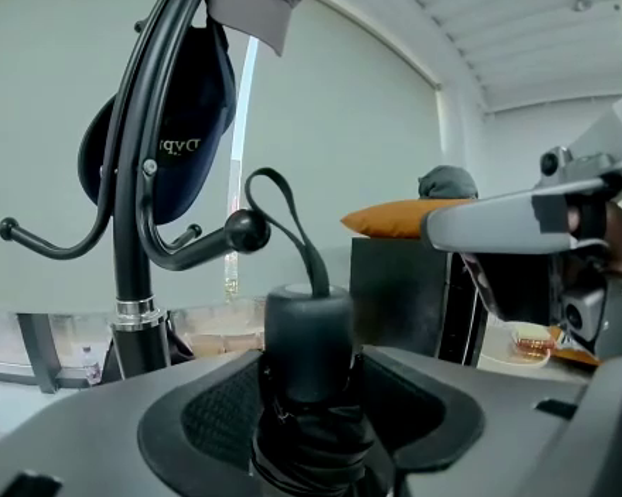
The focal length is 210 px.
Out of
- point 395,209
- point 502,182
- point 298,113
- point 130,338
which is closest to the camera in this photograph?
point 130,338

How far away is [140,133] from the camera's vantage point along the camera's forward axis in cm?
13.1

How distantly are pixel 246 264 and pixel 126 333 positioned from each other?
2.217 feet

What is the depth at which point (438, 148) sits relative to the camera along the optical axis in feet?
5.388

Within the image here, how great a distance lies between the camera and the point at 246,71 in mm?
732

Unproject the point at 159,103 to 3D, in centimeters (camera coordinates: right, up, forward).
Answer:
(-12.6, 12.1, 13.5)

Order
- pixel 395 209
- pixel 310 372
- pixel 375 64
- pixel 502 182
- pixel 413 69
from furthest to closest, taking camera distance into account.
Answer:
pixel 502 182 → pixel 413 69 → pixel 375 64 → pixel 395 209 → pixel 310 372

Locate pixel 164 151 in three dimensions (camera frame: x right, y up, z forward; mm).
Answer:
(-172, 115, 210)

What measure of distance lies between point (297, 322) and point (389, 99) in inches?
64.83

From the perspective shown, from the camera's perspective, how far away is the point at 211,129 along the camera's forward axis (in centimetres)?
19.6

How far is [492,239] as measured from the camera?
0.285 feet

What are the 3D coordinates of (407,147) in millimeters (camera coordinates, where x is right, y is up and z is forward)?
(685, 720, 1358)

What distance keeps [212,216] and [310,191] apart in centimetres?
43.6

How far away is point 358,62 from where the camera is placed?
1.068 metres

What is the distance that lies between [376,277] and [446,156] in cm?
167.4

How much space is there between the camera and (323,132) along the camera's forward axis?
95.9 centimetres

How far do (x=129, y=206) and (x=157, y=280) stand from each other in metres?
0.644

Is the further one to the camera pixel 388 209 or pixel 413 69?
pixel 413 69

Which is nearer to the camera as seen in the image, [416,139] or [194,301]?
[194,301]

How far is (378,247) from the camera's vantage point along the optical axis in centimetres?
69.4

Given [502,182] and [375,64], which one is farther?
[502,182]

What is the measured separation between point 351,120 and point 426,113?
3.269 feet

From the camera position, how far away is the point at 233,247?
0.313ft
